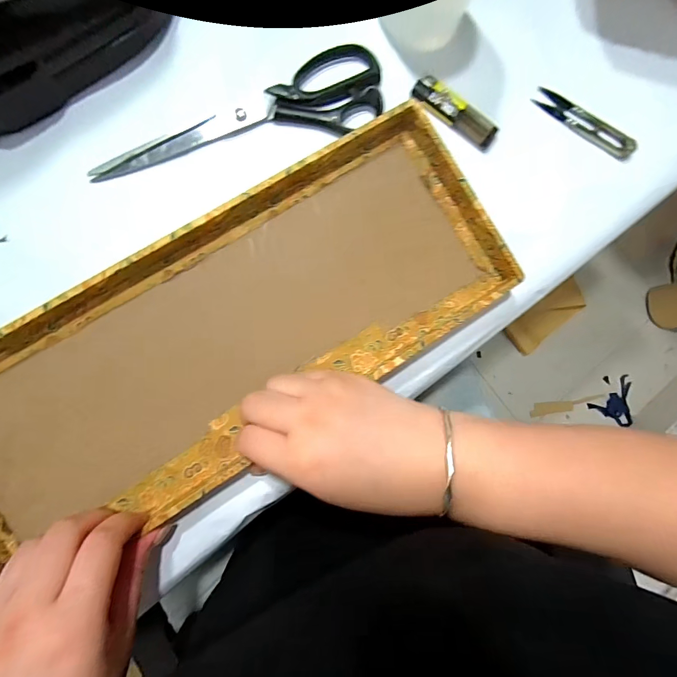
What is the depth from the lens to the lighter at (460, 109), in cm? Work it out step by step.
Edges: (416, 81), (493, 141)
Physical size across the line of sight ≈ 8.5 cm
Size in the image = √((493 - 416)² + (141 - 81)²) = 98 px
Focal length ≈ 380 px
Depth = focal length × physical size / size in the image = 380 × 8.5 / 98 = 33.0 cm
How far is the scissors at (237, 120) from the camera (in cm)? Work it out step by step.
Edges: (101, 182), (367, 48)
Physical size across the line of sight ≈ 24.1 cm
Size in the image = √((367 - 101)² + (182 - 48)²) = 298 px
Depth = focal length × physical size / size in the image = 380 × 24.1 / 298 = 30.7 cm
